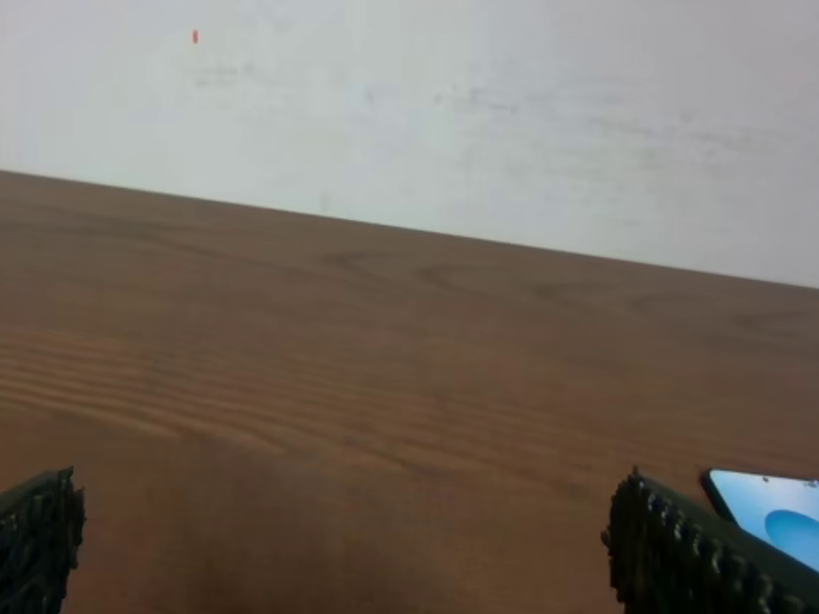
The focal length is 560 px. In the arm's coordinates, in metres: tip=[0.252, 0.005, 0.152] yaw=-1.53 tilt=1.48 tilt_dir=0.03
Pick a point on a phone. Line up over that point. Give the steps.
Phone: pixel (787, 510)
Going straight down, the gripper lands: below the picture
Offset right in the picture ≈ 0.275 m
Offset up in the picture ≈ 0.147 m
Picture right, in the arm's axes = (cos(yaw), sin(yaw)) = (cos(-1.53), sin(-1.53)) = (0.041, -0.999)
Picture up, in the arm's axes = (-sin(yaw), cos(yaw)) = (0.999, 0.041)
Move = offset right · picture right + offset up · picture up = 0.275 · (0.041, -0.999) + 0.147 · (0.999, 0.041) = (0.158, -0.269) m
Target = tip + move = (0.252, 0.005) + (0.158, -0.269) = (0.410, -0.264) m
Length of the move = √(0.158² + (-0.269)²) = 0.312 m
Lined up before moving (within 0.02 m)? 0.312 ≥ 0.02, so no
